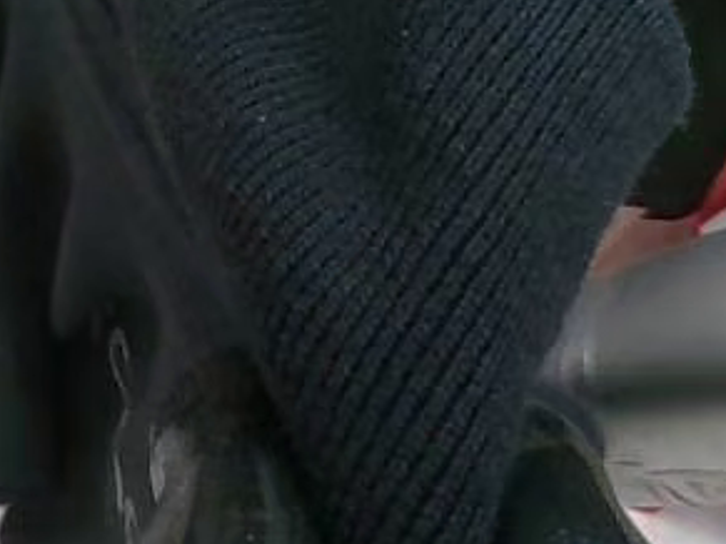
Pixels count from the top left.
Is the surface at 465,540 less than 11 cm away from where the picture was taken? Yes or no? Yes
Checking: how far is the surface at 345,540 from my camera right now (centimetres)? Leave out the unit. 6.2
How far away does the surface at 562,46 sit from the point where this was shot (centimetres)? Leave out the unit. 7.1
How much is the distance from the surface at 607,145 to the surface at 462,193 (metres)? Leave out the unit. 0.012
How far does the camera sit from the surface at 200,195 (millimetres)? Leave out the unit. 76
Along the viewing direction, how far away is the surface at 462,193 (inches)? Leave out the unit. 2.6
